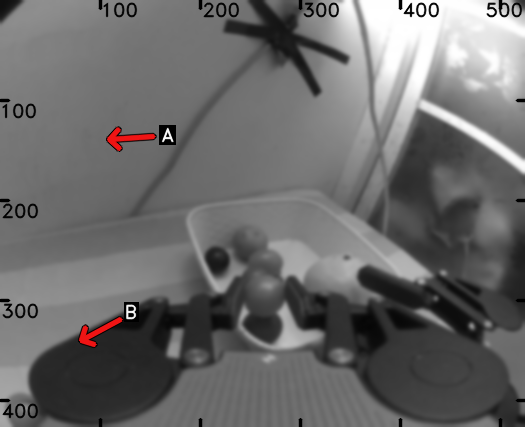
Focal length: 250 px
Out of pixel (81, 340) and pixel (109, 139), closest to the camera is pixel (81, 340).
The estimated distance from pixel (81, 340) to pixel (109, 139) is 25.2 centimeters.
